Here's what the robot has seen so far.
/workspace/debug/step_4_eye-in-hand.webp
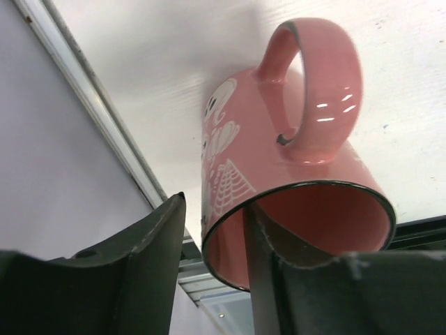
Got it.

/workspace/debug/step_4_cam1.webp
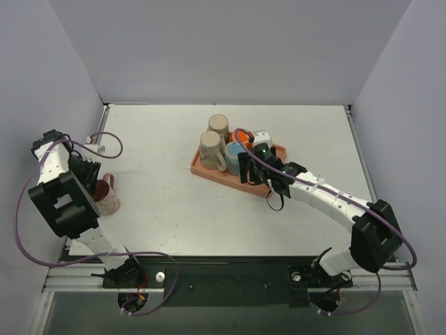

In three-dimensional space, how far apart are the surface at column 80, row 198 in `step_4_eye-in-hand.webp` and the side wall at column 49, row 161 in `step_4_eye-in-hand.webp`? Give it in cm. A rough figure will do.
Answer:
4 centimetres.
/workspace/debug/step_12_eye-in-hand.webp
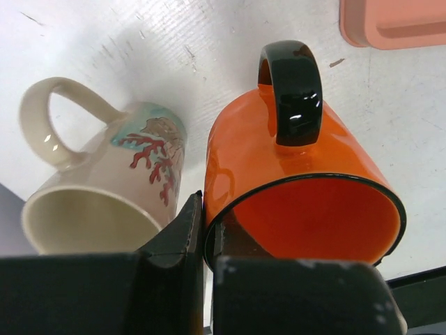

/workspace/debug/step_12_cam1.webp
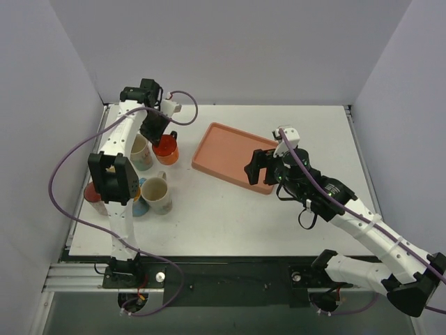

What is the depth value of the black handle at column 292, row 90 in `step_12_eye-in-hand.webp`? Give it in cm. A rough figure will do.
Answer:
9 centimetres.
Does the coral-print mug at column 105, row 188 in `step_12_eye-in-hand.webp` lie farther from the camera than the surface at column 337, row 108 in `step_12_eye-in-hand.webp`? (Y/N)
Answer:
N.
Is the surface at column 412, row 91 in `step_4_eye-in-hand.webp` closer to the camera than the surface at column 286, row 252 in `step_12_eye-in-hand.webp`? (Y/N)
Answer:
N.
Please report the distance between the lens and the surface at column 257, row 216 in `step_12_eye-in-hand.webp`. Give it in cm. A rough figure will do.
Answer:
17 centimetres.
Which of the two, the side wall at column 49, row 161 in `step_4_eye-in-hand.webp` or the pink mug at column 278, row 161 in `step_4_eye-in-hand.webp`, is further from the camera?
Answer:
The side wall.
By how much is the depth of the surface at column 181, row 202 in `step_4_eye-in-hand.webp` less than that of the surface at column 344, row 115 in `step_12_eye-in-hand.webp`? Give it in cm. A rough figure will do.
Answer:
12 centimetres.
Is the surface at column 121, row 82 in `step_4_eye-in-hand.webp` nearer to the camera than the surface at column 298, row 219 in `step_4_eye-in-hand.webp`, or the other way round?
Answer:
The surface at column 298, row 219 in `step_4_eye-in-hand.webp`.
